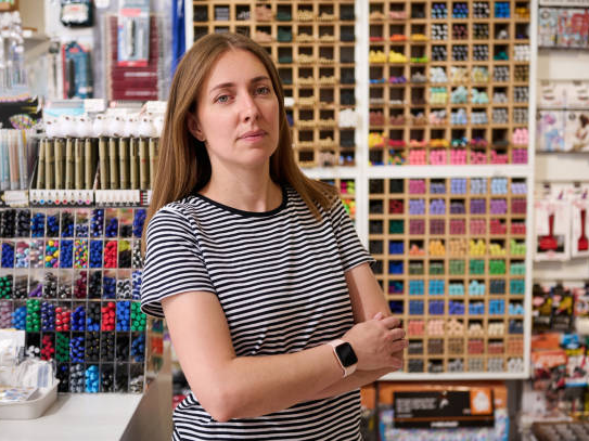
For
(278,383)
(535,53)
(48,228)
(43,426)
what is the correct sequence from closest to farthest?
(278,383) → (43,426) → (48,228) → (535,53)

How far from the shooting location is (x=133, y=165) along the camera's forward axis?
2438mm

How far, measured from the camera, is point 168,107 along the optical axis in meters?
1.59

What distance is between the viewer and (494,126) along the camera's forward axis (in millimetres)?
4182

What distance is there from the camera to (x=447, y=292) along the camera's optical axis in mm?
4222

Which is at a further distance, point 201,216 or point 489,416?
point 489,416

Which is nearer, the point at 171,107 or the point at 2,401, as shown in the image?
the point at 171,107

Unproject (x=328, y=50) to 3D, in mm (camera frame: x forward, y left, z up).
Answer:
(4401, -244, 1238)

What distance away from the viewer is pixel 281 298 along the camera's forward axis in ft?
4.76

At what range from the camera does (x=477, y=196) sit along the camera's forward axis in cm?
420

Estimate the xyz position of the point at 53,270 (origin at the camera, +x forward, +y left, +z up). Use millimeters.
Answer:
(2404, 966, -200)

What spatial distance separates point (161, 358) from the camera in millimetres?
2687

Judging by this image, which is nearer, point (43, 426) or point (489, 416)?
point (43, 426)

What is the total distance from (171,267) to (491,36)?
347cm

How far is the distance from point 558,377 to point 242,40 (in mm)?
3811

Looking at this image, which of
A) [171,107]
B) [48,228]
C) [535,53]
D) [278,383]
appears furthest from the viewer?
[535,53]

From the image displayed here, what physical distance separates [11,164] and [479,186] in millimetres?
3009

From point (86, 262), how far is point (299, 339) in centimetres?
126

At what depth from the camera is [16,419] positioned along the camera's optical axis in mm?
2101

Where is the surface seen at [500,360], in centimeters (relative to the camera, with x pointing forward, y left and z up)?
(425, -144, -98)

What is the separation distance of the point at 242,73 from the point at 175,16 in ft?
10.2

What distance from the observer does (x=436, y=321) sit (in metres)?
4.22

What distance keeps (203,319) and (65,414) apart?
115 centimetres
